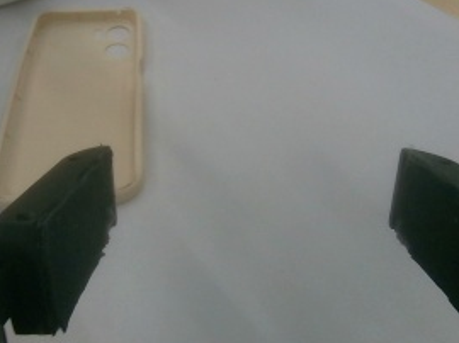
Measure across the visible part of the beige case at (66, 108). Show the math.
Physical size ≈ 8.6 cm
Endpoints: (6, 108), (144, 110)
Apparent size = √((144 - 6)² + (110 - 108)²) = 138 px
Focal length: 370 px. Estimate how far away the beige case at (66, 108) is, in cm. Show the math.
Depth = focal length · physical size / apparent size = 370 · 8.6 / 138 = 23.1 cm
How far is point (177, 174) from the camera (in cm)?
21.5
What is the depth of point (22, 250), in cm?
6.4
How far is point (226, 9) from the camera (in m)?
0.32
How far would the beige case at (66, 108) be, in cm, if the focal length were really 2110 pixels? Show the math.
Depth = focal length · physical size / apparent size = 2110 · 8.6 / 138 = 131.5 cm
